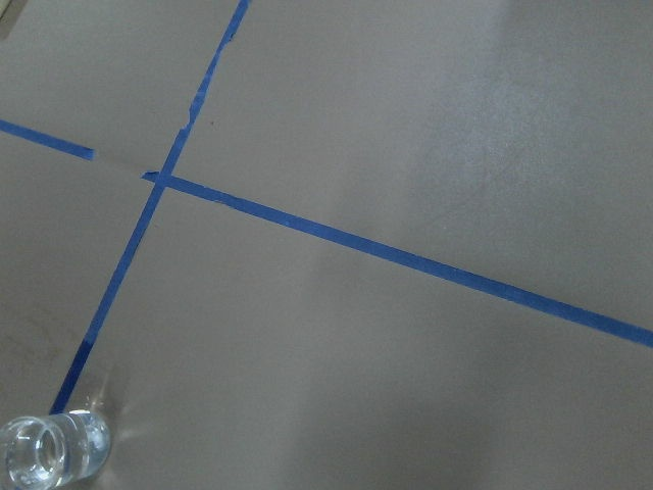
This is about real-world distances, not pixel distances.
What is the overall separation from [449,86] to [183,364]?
0.950ft

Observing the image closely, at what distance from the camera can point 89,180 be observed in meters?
0.396

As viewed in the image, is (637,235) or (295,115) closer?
(637,235)

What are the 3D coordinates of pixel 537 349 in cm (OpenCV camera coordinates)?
(13.7, 7.0, 30.9)

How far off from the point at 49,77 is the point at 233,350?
30.7 centimetres

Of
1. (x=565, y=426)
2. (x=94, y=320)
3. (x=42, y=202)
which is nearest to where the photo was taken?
(x=565, y=426)

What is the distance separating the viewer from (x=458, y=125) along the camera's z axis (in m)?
0.353

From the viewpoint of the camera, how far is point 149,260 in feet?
1.213

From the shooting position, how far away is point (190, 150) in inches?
15.21

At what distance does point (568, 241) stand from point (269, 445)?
0.811 ft

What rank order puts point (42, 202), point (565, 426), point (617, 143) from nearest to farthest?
point (565, 426) < point (617, 143) < point (42, 202)

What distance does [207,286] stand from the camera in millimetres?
357

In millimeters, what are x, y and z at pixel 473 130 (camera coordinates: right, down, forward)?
(108, -84, 350)

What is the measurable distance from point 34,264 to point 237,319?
18.2 cm

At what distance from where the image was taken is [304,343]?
1.099 ft

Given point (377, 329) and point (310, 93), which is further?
point (310, 93)

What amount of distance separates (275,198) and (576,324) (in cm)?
22.8

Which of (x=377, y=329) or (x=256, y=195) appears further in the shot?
(x=256, y=195)

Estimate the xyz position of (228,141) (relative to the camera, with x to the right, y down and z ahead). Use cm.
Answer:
(-8.1, -8.3, 38.2)

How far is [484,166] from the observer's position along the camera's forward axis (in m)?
0.343

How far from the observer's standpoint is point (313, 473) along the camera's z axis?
315mm

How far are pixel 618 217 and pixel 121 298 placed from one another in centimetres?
36.5

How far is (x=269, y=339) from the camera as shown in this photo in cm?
34.0
